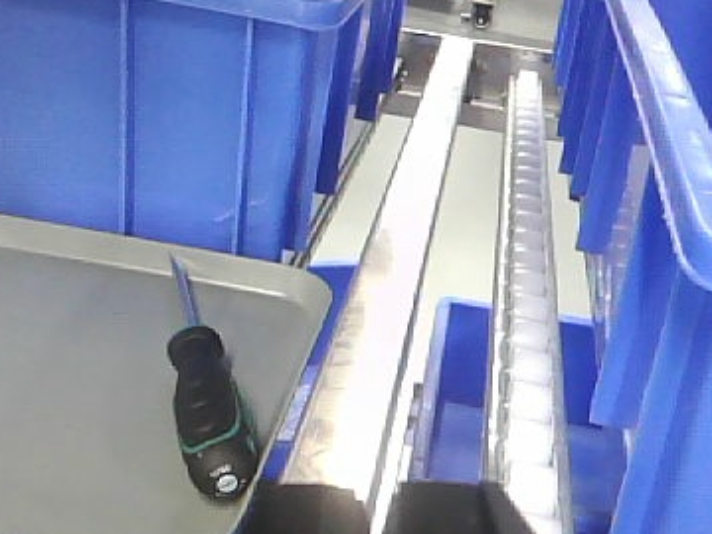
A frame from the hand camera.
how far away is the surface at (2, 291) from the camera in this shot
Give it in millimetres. 510
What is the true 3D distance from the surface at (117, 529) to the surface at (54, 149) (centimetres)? 26
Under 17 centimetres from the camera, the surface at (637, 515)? No.
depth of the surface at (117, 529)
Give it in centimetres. 36
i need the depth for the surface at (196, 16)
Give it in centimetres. 50
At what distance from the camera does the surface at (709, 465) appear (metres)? 0.31
